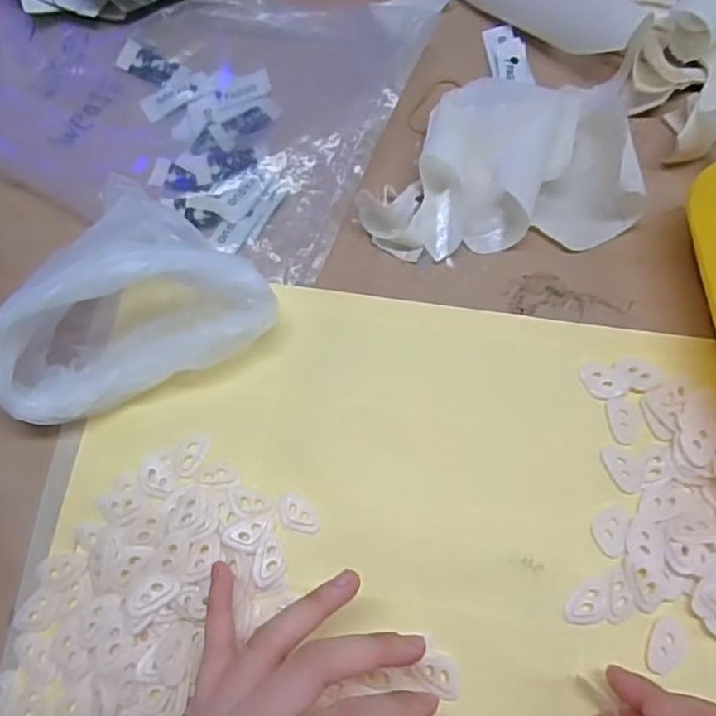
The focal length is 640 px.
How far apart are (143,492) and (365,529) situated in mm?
114

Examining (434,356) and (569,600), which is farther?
(434,356)

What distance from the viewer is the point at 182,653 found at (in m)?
0.287

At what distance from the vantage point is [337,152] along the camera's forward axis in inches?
14.48

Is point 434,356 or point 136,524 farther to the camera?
point 434,356

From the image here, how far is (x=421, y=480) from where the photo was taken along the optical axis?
1.087 ft

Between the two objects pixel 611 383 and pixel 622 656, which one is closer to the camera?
pixel 622 656

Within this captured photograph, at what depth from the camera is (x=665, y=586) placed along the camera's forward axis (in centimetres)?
30.5

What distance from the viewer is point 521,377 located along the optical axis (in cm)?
35.0

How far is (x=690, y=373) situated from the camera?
34.4 cm

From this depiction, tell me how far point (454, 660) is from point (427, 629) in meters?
0.018

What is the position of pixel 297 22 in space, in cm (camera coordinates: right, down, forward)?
(-3.9, -21.6, 41.7)

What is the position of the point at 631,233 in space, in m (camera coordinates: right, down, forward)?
(0.157, -0.072, 0.378)

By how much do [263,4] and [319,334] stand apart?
0.764ft

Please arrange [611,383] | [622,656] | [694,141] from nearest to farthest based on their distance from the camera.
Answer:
[622,656], [611,383], [694,141]

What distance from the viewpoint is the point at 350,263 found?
0.370 m

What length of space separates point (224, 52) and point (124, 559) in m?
0.315

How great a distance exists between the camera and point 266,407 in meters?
0.338

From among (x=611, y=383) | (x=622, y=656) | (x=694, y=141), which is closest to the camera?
(x=622, y=656)

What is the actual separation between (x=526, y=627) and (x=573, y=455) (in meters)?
0.089

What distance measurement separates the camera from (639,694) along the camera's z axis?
0.863 feet

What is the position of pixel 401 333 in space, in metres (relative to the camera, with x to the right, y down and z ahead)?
(0.023, -0.013, 0.354)

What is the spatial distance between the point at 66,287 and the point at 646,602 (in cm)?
30.8
